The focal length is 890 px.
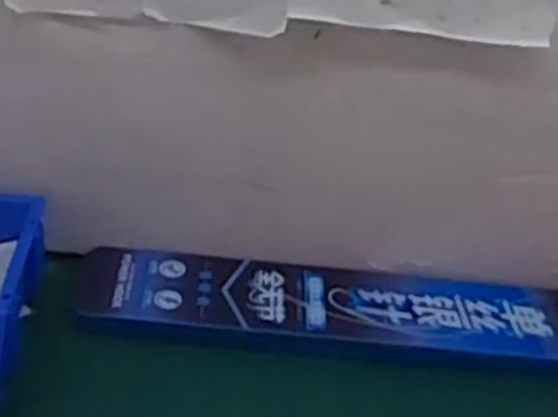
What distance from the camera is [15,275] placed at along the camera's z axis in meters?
0.660

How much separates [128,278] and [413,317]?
243 millimetres

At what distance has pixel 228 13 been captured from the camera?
644 millimetres

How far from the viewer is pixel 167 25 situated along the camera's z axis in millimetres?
654

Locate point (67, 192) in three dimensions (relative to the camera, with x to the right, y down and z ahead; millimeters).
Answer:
(-180, -14, 753)

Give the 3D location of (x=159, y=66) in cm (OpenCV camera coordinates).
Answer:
(-9.1, -10.9, 67.5)

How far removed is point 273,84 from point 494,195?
0.221 m

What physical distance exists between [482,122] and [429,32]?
3.85 inches

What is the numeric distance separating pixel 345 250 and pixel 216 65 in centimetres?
22.3

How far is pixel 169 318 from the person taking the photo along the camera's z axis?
73.0cm

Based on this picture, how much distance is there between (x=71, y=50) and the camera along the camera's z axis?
660 mm

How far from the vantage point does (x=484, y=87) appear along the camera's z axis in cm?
70.7

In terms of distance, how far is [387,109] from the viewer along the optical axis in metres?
0.715

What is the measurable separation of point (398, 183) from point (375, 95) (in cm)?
9.1

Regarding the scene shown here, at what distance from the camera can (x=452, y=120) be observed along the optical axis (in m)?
0.724

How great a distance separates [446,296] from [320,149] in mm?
179

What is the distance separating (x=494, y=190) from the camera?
0.766 m

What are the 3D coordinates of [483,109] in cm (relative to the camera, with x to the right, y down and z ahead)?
(16.2, -7.9, 71.8)
